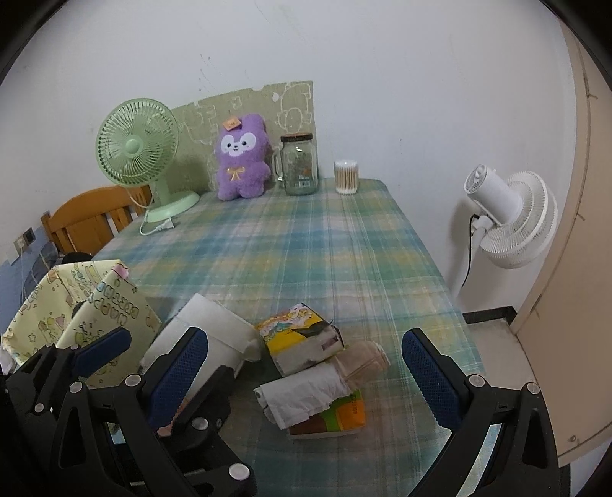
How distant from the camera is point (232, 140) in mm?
496

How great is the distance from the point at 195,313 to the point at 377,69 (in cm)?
64.4

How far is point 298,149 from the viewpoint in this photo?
468 mm

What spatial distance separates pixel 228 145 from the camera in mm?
499

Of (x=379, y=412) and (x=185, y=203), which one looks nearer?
(x=379, y=412)

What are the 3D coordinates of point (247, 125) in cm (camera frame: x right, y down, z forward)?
(-14.0, -34.0, 49.9)

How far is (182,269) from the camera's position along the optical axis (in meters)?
0.330

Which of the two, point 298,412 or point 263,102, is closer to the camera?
point 298,412

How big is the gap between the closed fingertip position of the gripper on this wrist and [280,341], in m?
0.036

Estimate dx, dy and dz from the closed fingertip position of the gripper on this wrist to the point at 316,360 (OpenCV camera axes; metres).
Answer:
(0.007, 0.031, 0.024)

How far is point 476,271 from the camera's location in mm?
762

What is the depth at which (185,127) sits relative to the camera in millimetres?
531

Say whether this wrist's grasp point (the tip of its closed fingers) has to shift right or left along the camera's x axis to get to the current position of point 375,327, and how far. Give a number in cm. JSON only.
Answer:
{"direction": "right", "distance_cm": 7.0}

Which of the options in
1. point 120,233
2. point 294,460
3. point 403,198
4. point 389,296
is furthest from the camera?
point 403,198

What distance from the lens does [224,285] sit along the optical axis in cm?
29.2

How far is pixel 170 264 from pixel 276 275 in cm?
19.3

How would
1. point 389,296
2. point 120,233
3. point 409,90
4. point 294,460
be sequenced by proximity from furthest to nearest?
point 120,233, point 409,90, point 389,296, point 294,460

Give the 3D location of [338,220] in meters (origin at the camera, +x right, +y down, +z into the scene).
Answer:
(0.060, -0.076, 0.410)

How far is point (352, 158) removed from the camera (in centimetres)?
57.6

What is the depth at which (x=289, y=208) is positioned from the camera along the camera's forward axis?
0.472 m

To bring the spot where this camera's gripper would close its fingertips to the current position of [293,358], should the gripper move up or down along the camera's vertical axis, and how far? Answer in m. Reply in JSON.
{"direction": "down", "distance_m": 0.028}

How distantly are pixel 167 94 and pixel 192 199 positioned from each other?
344 mm

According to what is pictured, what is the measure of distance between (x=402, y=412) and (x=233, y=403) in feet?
0.455

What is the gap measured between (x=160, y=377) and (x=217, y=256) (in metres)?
0.297

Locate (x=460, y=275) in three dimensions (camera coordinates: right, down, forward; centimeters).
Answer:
(48.3, 3.7, 61.3)

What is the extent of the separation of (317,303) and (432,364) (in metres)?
0.180

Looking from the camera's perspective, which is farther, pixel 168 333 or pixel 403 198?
pixel 403 198
